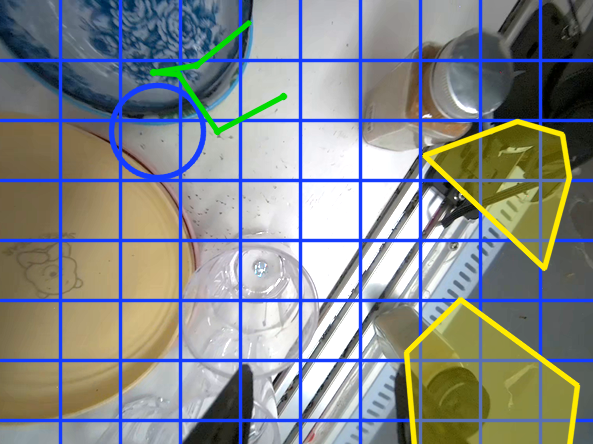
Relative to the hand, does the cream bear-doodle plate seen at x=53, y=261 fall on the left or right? left
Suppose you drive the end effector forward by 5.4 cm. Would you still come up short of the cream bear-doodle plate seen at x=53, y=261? yep
